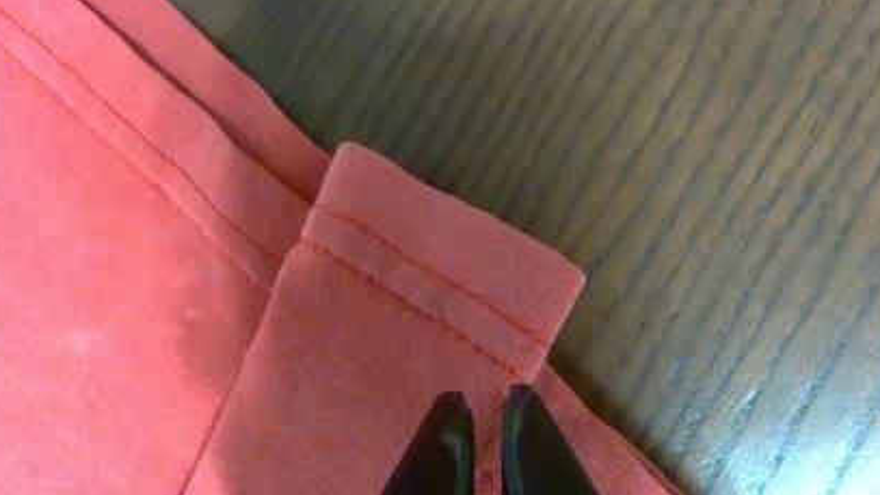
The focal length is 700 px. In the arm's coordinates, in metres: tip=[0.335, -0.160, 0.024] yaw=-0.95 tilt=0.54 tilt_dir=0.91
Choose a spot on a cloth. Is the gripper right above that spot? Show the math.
Cloth: pixel (145, 314)
Spot straight below the gripper: (512, 397)
Gap right in the image ≈ -0.075 m
Gap up in the image ≈ 0.012 m
Image right, in the arm's axes = (cos(yaw), sin(yaw)) = (cos(-0.95), sin(-0.95)) = (0.582, -0.813)
Image up, in the arm's axes = (-sin(yaw), cos(yaw)) = (0.813, 0.582)
Move = gap right × image right + gap up × image up = -0.075 × (0.582, -0.813) + 0.012 × (0.813, 0.582) = (-0.034, 0.068) m
New position = tip + move = (0.335, -0.160) + (-0.034, 0.068) = (0.301, -0.092) m
Distance to move = √((-0.034)² + 0.068²) = 0.076 m
Lined up (within 0.02 m)? 0.076 ≥ 0.02, so no
